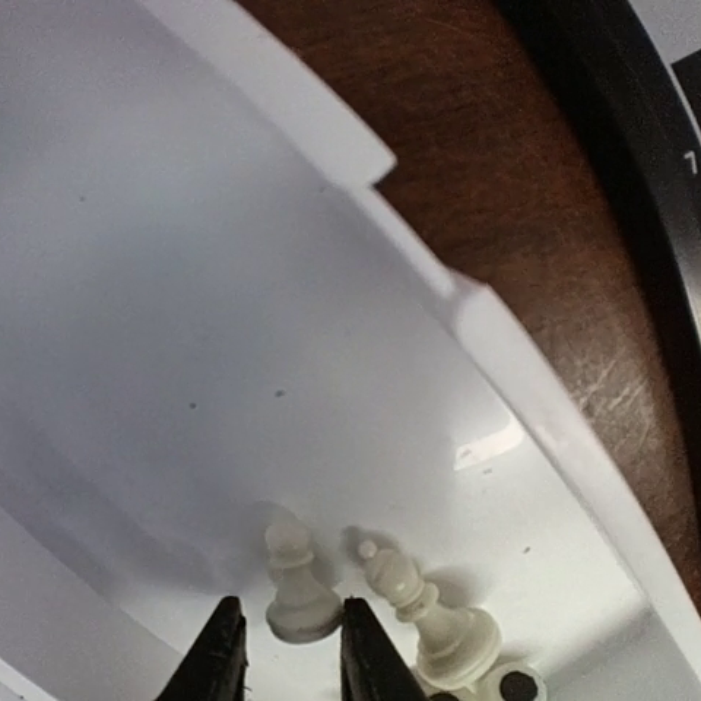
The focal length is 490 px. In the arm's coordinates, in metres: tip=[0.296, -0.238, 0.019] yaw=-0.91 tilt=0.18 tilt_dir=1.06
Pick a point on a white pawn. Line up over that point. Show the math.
White pawn: pixel (303, 614)
Spot straight below the gripper: (294, 620)
Gap right in the picture ~ 0.003 m
Gap up in the picture ~ 0.007 m
Picture right, in the arm's axes = (cos(yaw), sin(yaw)) = (cos(-0.91), sin(-0.91)) = (0.614, -0.790)
Picture up, in the arm's axes = (-sin(yaw), cos(yaw)) = (0.790, 0.614)
Move = gap right * picture right + gap up * picture up = 0.003 * (0.614, -0.790) + 0.007 * (0.790, 0.614) = (0.007, 0.002) m
Goal = tip + move = (0.296, -0.238) + (0.007, 0.002) = (0.303, -0.236) m
Length of the move = sqrt(0.007**2 + 0.002**2) = 0.007 m
Lined up before moving (within 0.02 m)? 0.007 < 0.02, so yes
